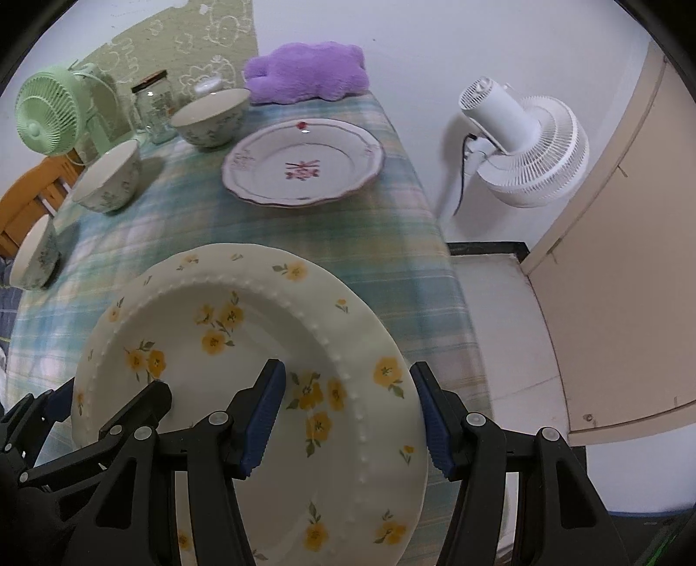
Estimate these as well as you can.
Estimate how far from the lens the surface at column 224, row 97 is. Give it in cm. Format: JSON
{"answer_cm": 30.0}
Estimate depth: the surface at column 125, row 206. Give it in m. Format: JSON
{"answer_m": 0.277}
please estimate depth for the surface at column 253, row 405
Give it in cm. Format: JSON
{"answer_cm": 8.2}
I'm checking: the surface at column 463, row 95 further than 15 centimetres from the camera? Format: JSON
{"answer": true}
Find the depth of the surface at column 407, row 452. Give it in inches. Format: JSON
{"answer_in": 3.4}
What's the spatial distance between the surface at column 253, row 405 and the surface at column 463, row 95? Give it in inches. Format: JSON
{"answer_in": 23.1}
